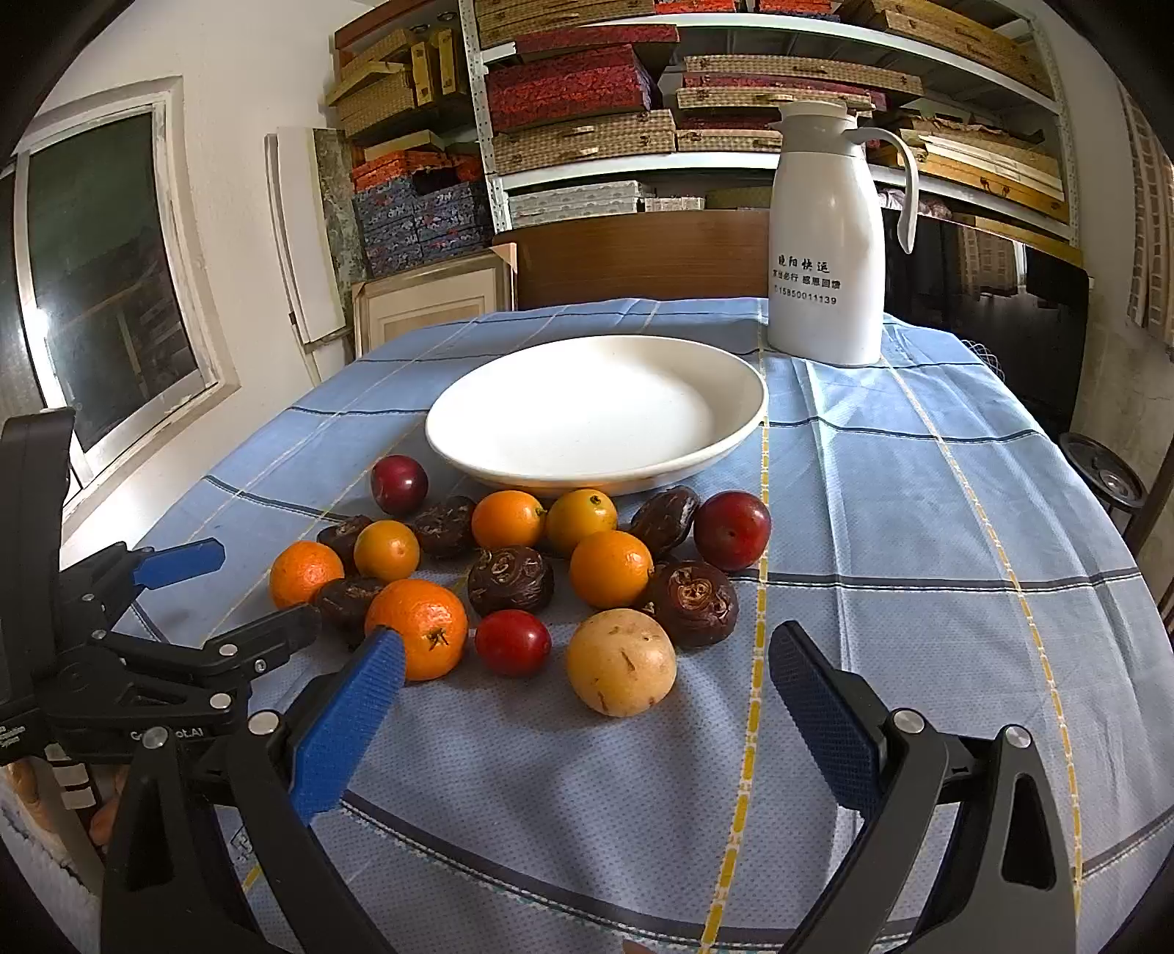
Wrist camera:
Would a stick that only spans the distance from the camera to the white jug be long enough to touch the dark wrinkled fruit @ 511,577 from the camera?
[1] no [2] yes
2
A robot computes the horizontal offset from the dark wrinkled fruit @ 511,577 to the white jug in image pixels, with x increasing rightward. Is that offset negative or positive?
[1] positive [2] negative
1
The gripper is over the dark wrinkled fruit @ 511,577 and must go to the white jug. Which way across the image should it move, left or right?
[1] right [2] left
1
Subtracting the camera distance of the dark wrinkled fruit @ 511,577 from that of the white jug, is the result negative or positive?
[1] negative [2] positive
2
